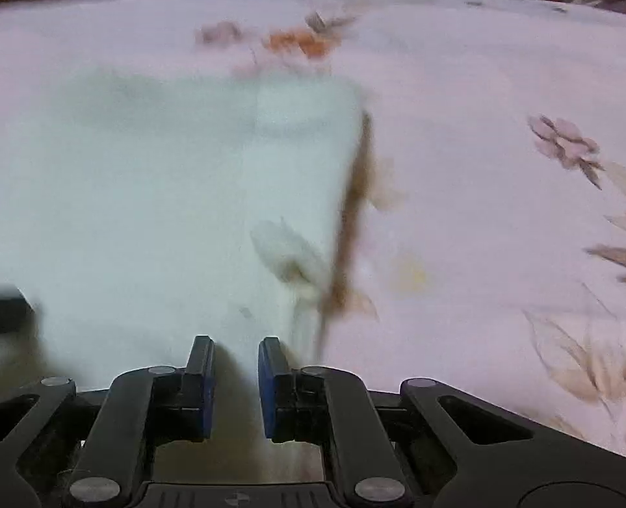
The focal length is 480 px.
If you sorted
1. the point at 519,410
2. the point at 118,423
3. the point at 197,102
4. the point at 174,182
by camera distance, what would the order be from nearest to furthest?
the point at 118,423
the point at 519,410
the point at 174,182
the point at 197,102

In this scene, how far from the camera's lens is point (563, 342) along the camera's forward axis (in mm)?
180

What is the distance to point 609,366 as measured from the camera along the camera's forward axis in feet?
0.56

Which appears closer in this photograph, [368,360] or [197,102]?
[368,360]

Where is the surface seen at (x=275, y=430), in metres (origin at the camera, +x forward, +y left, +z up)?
(0.097, 0.007, -0.037)

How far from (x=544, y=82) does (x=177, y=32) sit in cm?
29.5

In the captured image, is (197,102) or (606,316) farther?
(197,102)

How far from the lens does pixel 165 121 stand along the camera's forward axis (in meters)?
0.21

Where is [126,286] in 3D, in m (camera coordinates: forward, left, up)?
(0.157, 0.064, -0.012)

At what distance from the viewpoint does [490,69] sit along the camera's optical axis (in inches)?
12.56

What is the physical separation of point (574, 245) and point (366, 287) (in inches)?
4.27

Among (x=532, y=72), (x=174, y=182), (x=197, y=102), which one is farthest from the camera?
(x=532, y=72)

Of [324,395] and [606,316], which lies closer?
[324,395]

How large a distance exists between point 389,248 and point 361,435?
0.483 ft

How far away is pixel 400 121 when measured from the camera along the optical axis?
275 mm

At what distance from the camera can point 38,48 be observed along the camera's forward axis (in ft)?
1.22

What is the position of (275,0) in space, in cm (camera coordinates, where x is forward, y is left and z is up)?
(40.7, 2.9, 23.5)

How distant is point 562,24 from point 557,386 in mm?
381

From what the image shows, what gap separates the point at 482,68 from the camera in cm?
32.0

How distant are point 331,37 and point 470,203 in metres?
0.19

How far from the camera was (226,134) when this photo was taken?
201mm

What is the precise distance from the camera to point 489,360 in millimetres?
178

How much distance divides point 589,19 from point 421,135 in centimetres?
32.9
